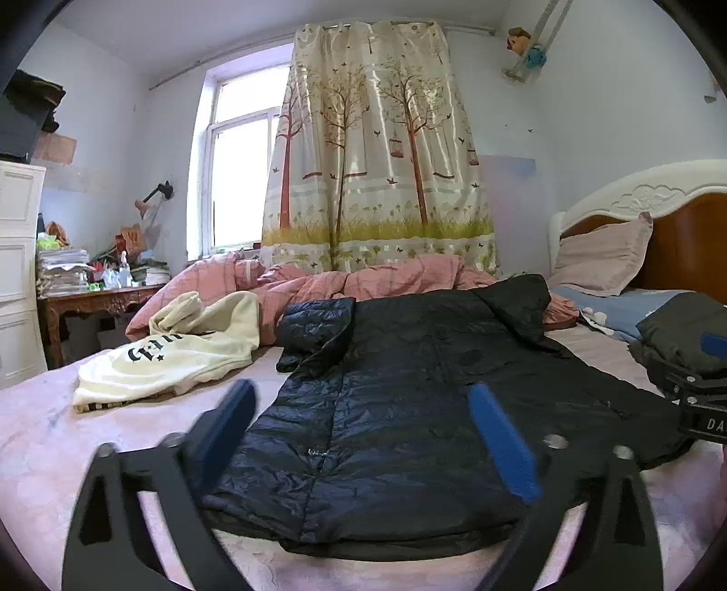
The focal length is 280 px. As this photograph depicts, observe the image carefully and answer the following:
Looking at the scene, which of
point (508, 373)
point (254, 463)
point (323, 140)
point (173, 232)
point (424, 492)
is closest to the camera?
point (424, 492)

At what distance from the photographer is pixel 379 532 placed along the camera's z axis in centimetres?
13.8

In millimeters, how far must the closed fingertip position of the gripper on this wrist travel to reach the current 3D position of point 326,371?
413

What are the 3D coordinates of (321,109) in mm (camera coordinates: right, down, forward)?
(-219, -1061, 1253)

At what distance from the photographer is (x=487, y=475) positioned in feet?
0.613

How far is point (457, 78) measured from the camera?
1284 mm

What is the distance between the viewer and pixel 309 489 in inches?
7.79

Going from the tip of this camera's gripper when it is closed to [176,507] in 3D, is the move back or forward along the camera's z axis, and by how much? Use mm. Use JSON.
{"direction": "back", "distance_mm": 90}

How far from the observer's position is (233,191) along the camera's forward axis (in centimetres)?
164.4

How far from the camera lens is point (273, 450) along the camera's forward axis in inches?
10.29

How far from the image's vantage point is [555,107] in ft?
3.350

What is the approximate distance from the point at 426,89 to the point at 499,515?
185.0 centimetres

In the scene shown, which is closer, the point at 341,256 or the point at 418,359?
the point at 418,359

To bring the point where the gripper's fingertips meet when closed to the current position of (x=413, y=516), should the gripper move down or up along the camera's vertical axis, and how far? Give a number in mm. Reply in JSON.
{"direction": "down", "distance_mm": 114}

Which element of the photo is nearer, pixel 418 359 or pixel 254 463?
pixel 254 463

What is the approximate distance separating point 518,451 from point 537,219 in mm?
1707

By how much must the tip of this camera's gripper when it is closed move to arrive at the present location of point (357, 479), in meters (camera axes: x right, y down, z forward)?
(-0.003, 0.120, 0.080)

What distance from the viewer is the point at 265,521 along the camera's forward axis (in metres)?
0.149

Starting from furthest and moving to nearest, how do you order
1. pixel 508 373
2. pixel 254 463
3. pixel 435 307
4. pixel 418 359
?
pixel 435 307, pixel 418 359, pixel 508 373, pixel 254 463

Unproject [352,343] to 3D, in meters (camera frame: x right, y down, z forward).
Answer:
(-0.019, 0.086, 0.598)

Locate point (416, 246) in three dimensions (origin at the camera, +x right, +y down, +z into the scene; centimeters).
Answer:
(26.6, -27.7, 131.4)

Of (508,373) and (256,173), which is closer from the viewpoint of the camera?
(508,373)

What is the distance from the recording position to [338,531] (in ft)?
0.460

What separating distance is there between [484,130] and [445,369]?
5.083 feet

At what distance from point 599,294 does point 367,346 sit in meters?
0.737

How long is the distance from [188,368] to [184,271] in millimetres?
476

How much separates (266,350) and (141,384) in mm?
376
